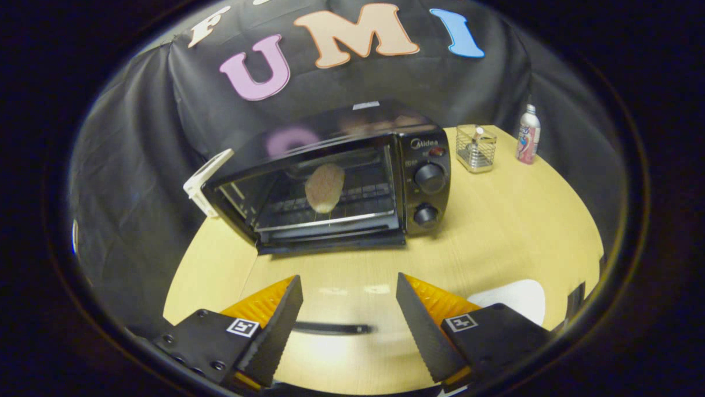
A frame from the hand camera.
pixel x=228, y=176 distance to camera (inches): 8.4
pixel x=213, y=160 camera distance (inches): 22.0
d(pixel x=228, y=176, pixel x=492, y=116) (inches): 34.7
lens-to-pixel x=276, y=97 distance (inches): 23.0
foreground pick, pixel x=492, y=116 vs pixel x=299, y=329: pixel x=299, y=329
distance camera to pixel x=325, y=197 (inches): 10.6
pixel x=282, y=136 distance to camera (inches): 11.1
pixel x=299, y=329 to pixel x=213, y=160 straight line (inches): 27.0
